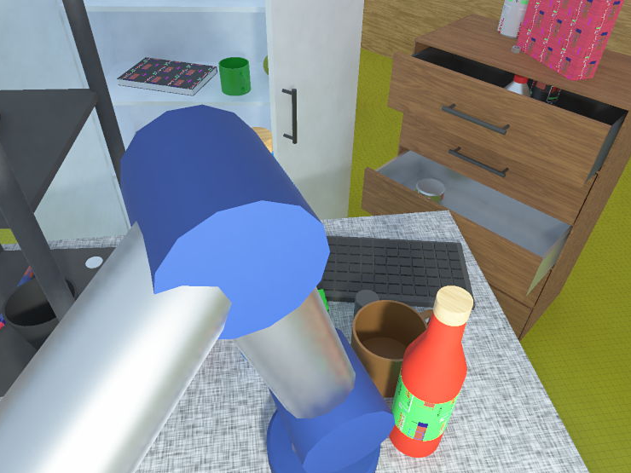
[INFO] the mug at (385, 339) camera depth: 66 cm
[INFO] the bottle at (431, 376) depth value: 45 cm
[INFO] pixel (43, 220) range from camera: 130 cm
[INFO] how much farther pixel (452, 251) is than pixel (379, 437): 31 cm
